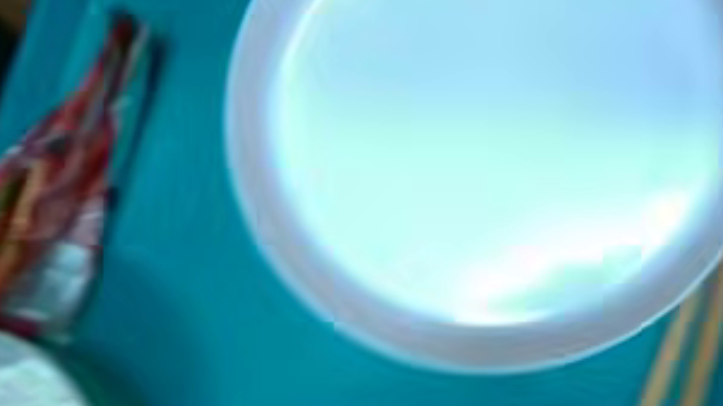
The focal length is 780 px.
Depth of the plate at <500, 97> from the viewer?
[a] 30 mm [b] 133 mm [c] 282 mm [d] 63 mm
Answer: c
Estimate the real-world distance between the point at <126, 354> and the plate at <500, 97>.
[a] 89 mm [b] 175 mm
Answer: b
Looking at this photo, what's the depth of the point at <371, 138>?
[a] 559 mm [b] 292 mm
Answer: b
What's the distance from my viewpoint to the point at <606, 18>?
[a] 949 mm [b] 273 mm [c] 509 mm
Answer: b
If you stretched a string from the point at <606, 18> straight to the point at <308, 255>, how long would it be?
[a] 296 mm [b] 62 mm [c] 136 mm
Answer: c
If you measured straight from the point at <371, 138> to the point at <299, 383> with a ruler, what would you get?
[a] 21 mm [b] 199 mm [c] 45 mm [d] 95 mm
Answer: d
What's the camera depth reading for the point at <126, 354>?
[a] 547 mm [b] 966 mm [c] 310 mm
Answer: c
